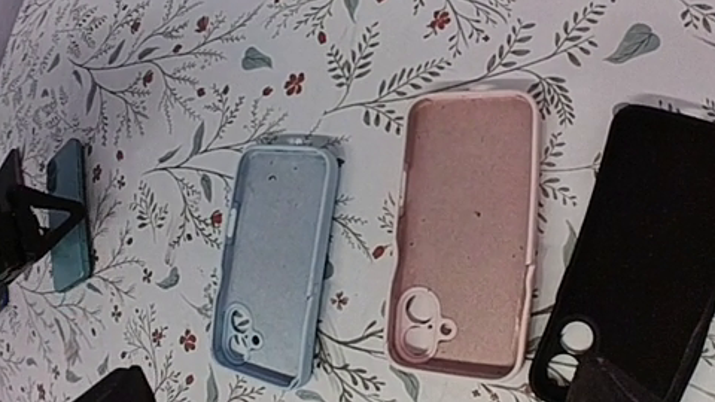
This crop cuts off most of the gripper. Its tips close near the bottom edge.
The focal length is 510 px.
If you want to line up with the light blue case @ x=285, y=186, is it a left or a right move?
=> Left
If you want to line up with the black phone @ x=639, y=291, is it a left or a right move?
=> Right
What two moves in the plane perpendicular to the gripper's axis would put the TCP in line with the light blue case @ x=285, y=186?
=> Left 0.043m; down 0.076m
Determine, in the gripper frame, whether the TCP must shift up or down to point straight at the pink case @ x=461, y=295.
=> Down
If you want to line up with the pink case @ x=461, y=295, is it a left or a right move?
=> Right
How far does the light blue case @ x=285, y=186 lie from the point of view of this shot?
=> ~0.322m
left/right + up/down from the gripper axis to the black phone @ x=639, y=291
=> Right 0.134m; down 0.064m
